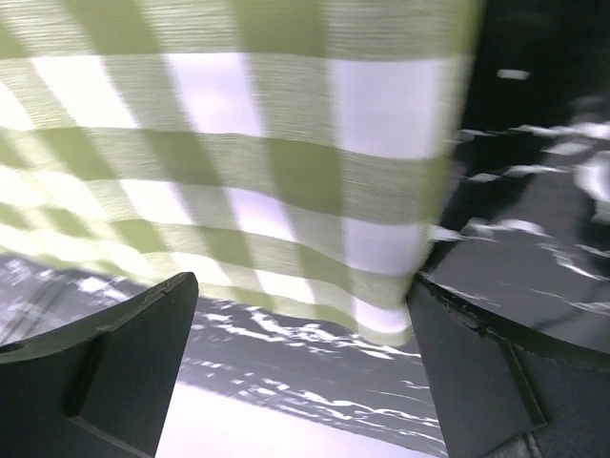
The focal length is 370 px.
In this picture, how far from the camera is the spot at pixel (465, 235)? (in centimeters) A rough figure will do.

About 12cm from the camera.

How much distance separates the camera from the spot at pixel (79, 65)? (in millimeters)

It's 109mm away.

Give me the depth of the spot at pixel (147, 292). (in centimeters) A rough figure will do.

Roughly 11cm.

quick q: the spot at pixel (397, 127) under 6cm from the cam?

no

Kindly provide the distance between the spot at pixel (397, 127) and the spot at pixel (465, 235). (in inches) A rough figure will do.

Roughly 2in.

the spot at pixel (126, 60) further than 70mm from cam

yes

